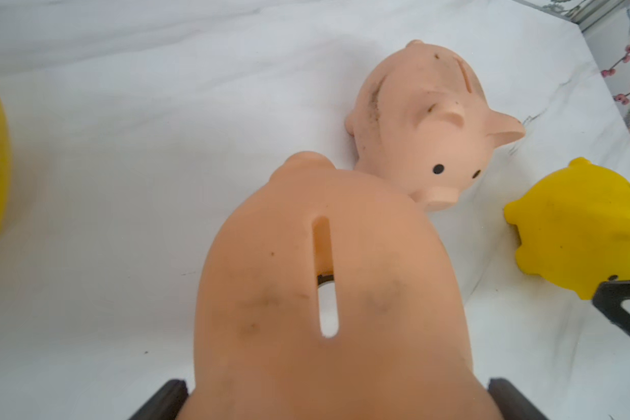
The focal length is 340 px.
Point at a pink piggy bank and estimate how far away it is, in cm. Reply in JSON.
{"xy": [421, 121], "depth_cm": 21.5}
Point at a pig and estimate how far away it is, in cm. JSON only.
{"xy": [367, 406], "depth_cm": 8.0}
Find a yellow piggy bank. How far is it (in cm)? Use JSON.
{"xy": [592, 238], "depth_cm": 28.4}
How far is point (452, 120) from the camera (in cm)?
21.2
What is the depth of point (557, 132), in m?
0.485
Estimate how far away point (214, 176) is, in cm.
23.7
